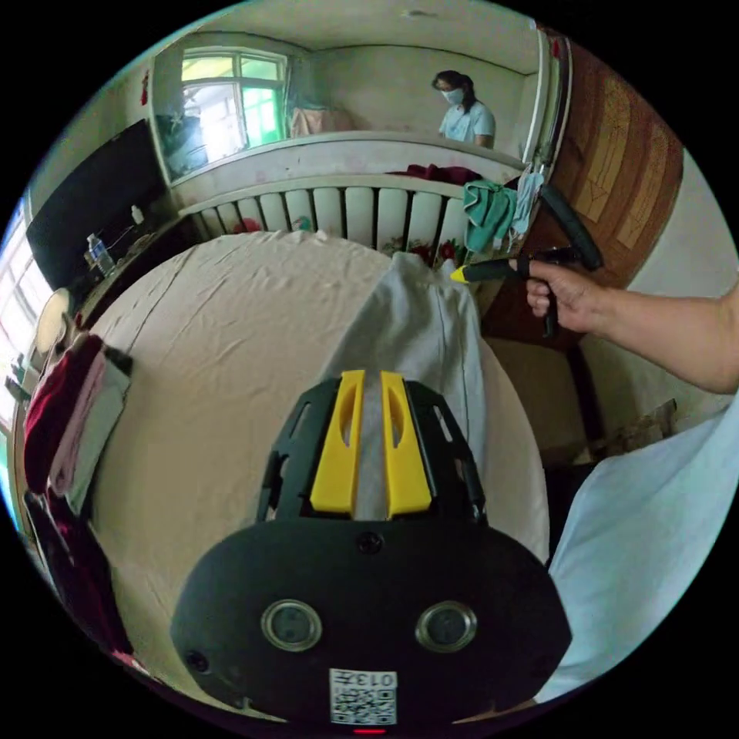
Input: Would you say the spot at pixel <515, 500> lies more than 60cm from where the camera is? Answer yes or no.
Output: No
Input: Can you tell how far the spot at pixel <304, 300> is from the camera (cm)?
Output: Roughly 43.1cm
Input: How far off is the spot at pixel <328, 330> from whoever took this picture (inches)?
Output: Roughly 15.3in
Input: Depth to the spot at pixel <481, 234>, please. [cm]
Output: Roughly 77.2cm
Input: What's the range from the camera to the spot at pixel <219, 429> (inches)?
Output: Roughly 11.3in
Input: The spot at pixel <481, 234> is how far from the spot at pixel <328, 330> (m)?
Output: Roughly 0.861m
